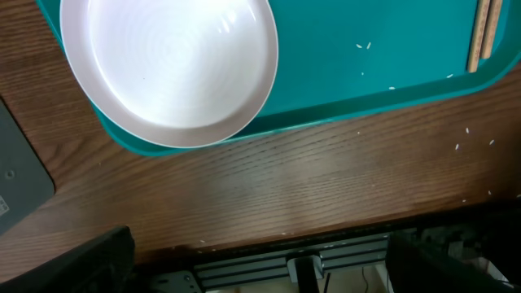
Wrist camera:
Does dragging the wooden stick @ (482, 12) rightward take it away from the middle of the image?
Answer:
yes
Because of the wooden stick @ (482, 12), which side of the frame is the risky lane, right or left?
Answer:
right
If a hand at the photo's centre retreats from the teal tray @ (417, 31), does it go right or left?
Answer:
left
